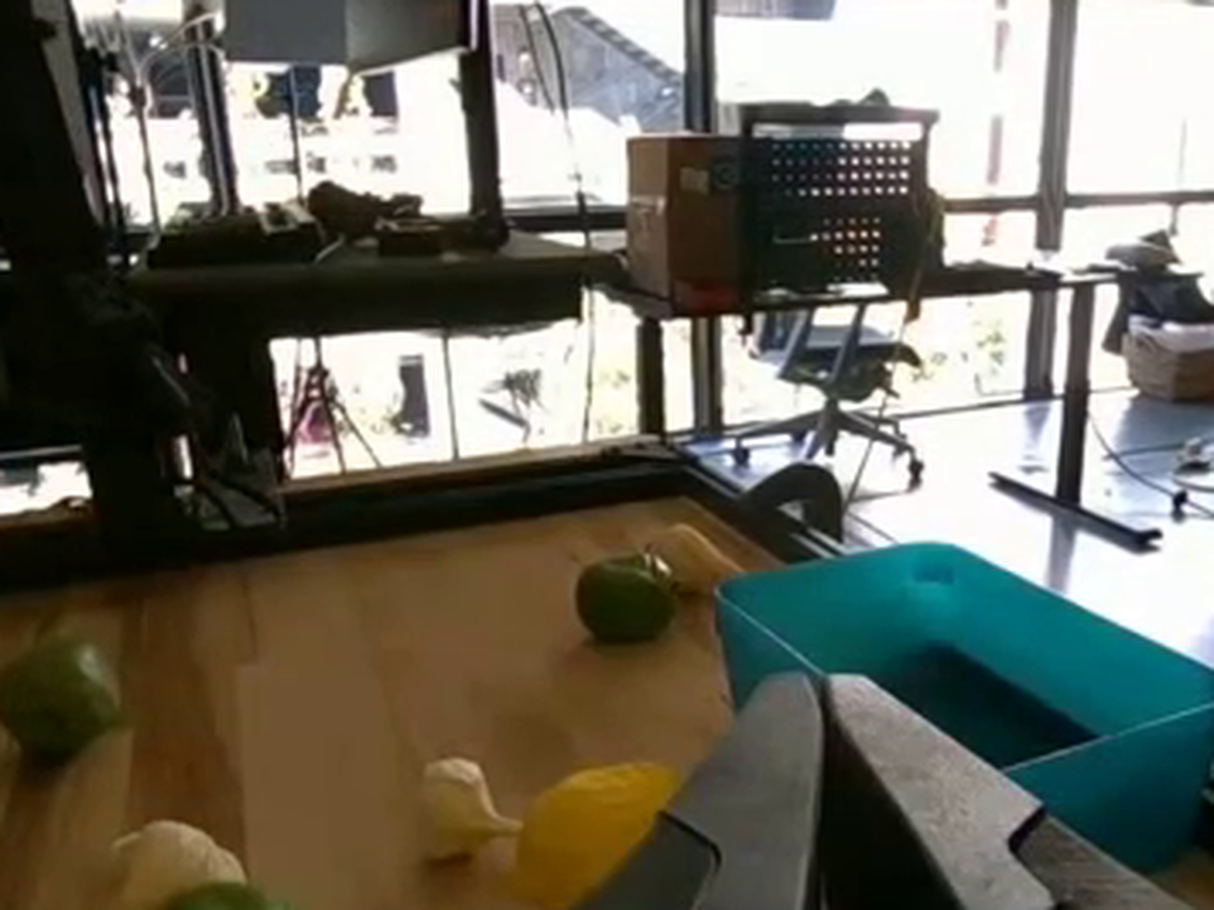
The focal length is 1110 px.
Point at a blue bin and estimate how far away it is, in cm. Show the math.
Location: (1130, 696)
Edge pixels: (737, 580), (1208, 776)
Size in pixels = sqrt((1208 - 737)^2 + (776 - 580)^2) = 510 px
Physical size: about 20.3 cm
Distance from the camera = focal length * physical size / size in pixels = 1110 * 20.3 / 510 = 44.2 cm
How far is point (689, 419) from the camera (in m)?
3.59
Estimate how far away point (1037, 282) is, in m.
2.72
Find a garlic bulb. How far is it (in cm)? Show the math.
Location: (459, 819)
Edge pixels: (462, 761), (473, 850)
Size in pixels = sqrt((473 - 462)^2 + (850 - 761)^2) = 90 px
Physical size: about 3.2 cm
Distance from the camera = focal length * physical size / size in pixels = 1110 * 3.2 / 90 = 39.5 cm
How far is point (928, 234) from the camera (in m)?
2.62
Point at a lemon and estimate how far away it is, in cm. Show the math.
Location: (589, 819)
Edge pixels: (519, 891), (647, 763)
Size in pixels = sqrt((647 - 519)^2 + (891 - 763)^2) = 181 px
Physical size: about 5.8 cm
Distance from the camera = focal length * physical size / size in pixels = 1110 * 5.8 / 181 = 35.6 cm
